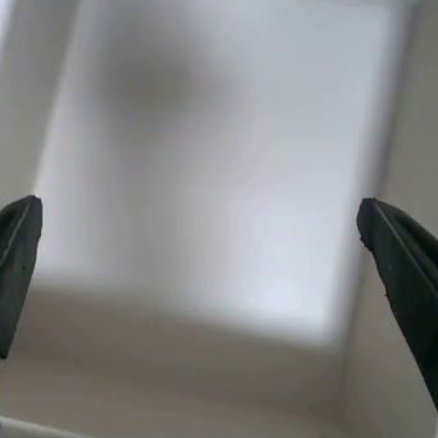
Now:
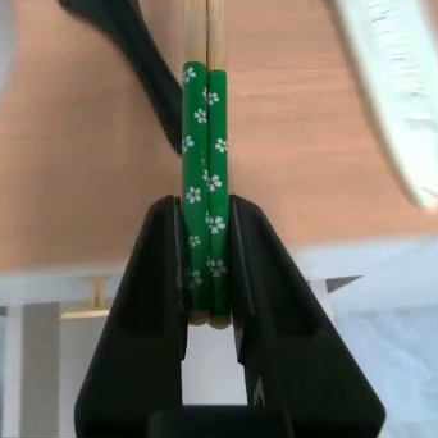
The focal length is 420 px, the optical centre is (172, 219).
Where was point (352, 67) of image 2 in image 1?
out of view
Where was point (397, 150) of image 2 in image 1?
out of view
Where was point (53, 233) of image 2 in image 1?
out of view
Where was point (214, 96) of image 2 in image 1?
out of view
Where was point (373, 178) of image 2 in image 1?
out of view
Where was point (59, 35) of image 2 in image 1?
out of view
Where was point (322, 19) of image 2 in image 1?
out of view
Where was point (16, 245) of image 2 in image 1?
out of view
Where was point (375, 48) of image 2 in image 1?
out of view
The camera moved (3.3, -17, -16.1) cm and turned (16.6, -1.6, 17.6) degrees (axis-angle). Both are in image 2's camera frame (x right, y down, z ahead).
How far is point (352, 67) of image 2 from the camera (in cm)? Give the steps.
Match in image 1: out of view, so can't triangulate
Depth ≈ 23.4 cm
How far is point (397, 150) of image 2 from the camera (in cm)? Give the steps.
Match in image 1: out of view, so can't triangulate
Depth ≈ 21.7 cm
